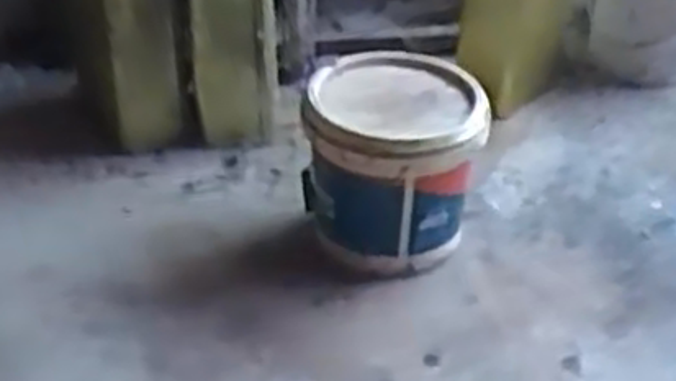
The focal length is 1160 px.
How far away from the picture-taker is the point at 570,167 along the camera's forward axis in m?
1.554

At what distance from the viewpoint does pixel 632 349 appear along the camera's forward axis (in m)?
1.278

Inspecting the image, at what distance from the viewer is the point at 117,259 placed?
140.4 centimetres

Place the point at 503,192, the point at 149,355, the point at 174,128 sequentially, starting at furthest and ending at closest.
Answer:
the point at 174,128
the point at 503,192
the point at 149,355

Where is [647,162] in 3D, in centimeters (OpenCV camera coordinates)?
(43.5, -4.0, 159.9)

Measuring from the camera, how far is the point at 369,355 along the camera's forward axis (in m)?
1.254

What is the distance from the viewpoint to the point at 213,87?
5.337 ft

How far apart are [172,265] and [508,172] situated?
1.526 feet

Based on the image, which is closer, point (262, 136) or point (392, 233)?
point (392, 233)

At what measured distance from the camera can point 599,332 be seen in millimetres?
1293

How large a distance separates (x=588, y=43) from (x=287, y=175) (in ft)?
1.860

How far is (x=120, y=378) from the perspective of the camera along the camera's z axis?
47.79 inches

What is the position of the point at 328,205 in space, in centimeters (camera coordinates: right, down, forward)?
(-1.0, 1.7, 134.4)

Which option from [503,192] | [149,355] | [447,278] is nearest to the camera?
[149,355]

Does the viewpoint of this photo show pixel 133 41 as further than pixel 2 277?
Yes

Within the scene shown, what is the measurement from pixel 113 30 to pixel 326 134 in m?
0.475

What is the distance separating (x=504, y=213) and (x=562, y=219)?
0.249ft

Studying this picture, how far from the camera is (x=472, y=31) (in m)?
1.739

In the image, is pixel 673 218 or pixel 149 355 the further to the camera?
pixel 673 218

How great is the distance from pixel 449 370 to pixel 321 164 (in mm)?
271

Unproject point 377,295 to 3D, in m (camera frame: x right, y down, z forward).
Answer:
(0.047, 0.123, 1.361)

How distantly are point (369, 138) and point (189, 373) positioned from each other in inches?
12.53

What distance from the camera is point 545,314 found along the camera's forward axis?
1.318m
